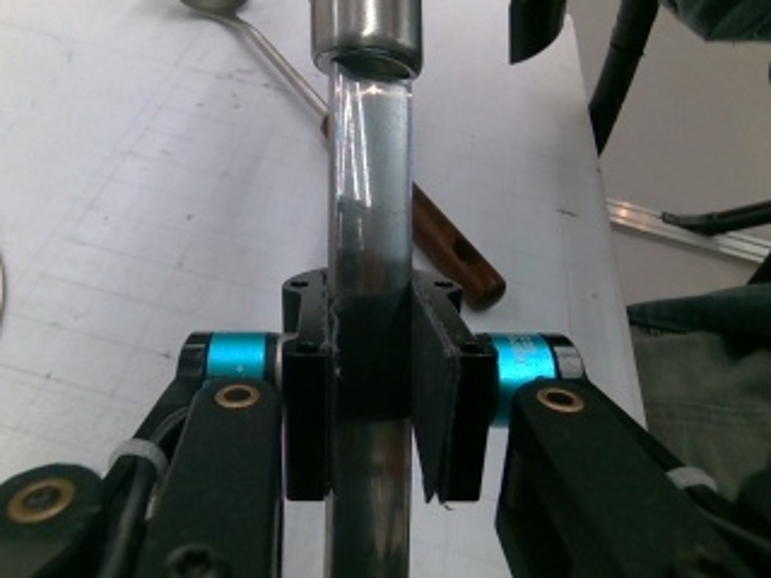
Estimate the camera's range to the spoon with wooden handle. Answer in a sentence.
The z-distance from the camera to the spoon with wooden handle is 221 mm.
